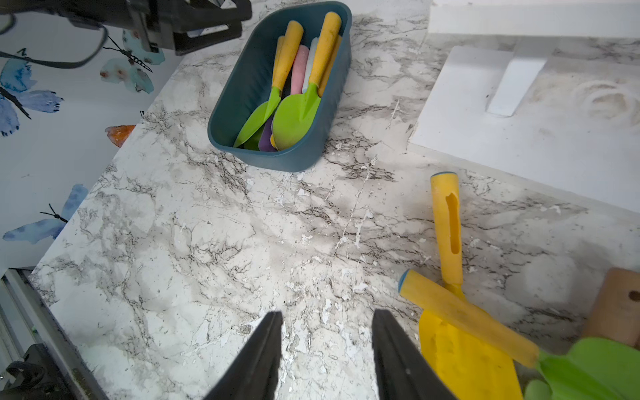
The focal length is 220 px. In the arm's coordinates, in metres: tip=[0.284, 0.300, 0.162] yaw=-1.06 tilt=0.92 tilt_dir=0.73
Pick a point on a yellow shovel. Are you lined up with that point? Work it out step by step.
Yellow shovel: at (447, 225)
Where the gripper would land if lowered straight down: (364, 316)
Gap right in the image ≈ 0.087 m
Gap up in the image ≈ 0.075 m
Image right, in the arm's axes = (cos(yaw), sin(yaw)) = (cos(-1.06), sin(-1.06)) = (0.489, -0.872)
Image up, in the arm's axes = (-sin(yaw), cos(yaw)) = (0.872, 0.489)
Move = gap right * image right + gap up * image up = 0.087 * (0.489, -0.872) + 0.075 * (0.872, 0.489) = (0.108, -0.039) m
Target = tip + move = (0.284, 0.300) + (0.108, -0.039) = (0.392, 0.261) m
Length of the move = sqrt(0.108^2 + (-0.039)^2) = 0.115 m
Lined up (within 0.02 m)? 0.115 >= 0.02, so no
